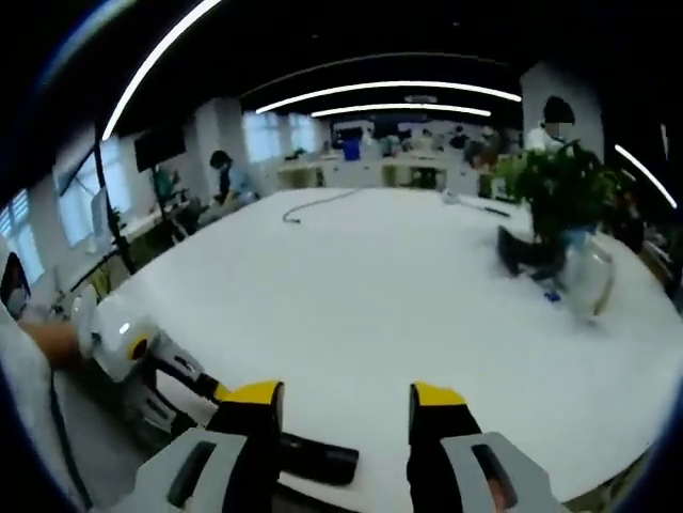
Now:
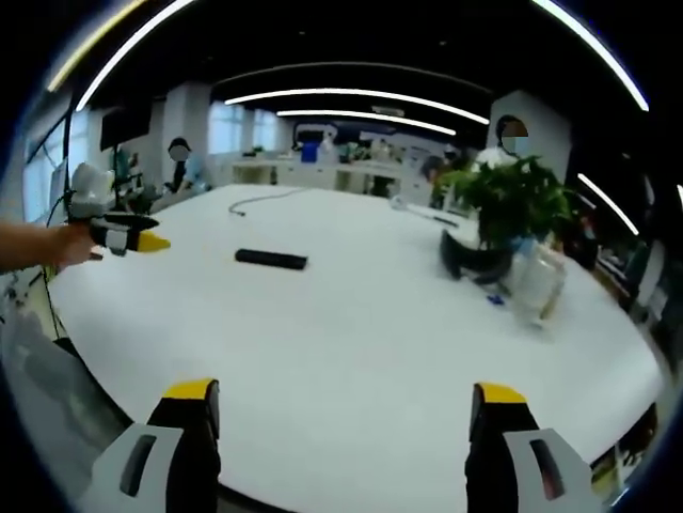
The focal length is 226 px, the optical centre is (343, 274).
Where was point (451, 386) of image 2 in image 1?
[511, 389]
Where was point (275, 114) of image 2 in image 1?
[310, 116]
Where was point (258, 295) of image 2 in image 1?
[325, 307]
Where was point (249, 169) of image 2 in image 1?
[294, 173]
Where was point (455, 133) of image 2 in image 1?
[490, 113]
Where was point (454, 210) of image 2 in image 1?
[502, 196]
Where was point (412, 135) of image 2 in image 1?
[448, 120]
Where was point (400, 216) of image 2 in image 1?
[453, 210]
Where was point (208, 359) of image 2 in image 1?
[281, 374]
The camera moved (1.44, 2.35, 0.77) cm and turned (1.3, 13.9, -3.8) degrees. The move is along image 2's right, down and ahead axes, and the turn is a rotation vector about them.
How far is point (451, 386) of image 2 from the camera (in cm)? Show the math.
In image 1: (511, 389)
Lens distortion: too large to triangulate
Estimated depth ≈ 22.3 cm
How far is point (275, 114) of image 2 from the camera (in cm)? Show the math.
In image 1: (310, 116)
Lens distortion: too large to triangulate
Estimated depth ≈ 413.8 cm
